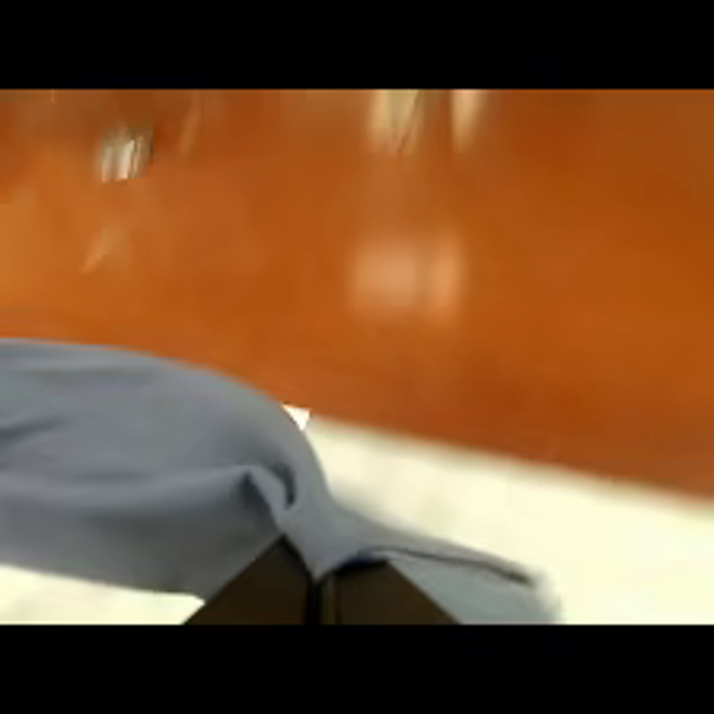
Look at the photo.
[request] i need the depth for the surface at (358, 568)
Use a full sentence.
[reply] Looking through the camera, the surface at (358, 568) is about 15.9 centimeters away.
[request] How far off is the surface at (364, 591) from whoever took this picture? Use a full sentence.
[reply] Seen from the camera, the surface at (364, 591) lies at a depth of 14.7 centimeters.
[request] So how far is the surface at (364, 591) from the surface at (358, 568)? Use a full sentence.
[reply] The Euclidean distance from the surface at (364, 591) to the surface at (358, 568) measures 1.3 centimeters.
